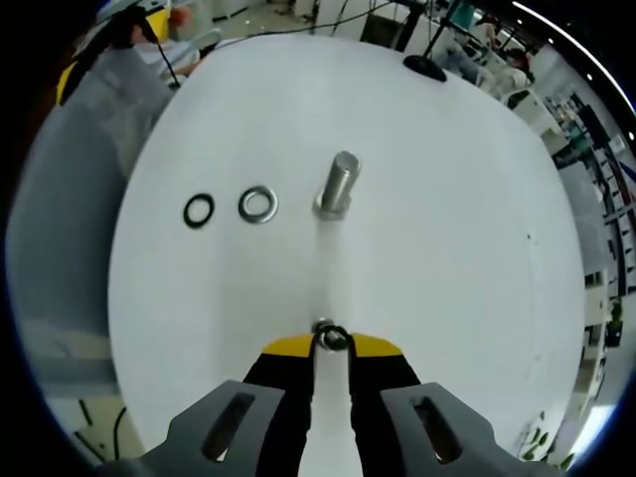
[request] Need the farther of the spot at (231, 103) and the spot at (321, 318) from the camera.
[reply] spot at (231, 103)
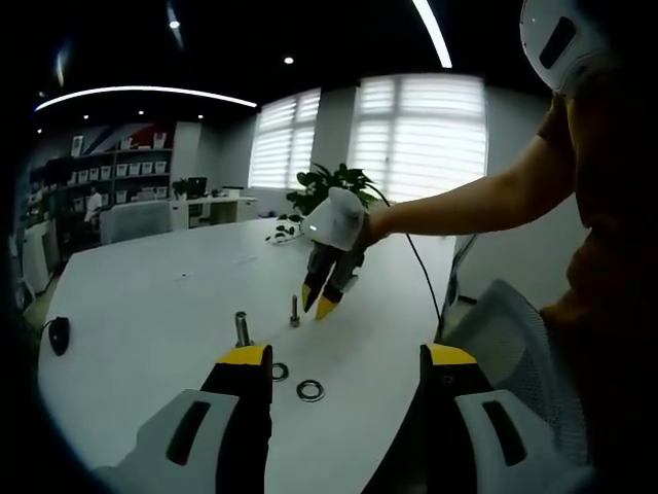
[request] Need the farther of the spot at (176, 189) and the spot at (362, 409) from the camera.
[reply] spot at (176, 189)
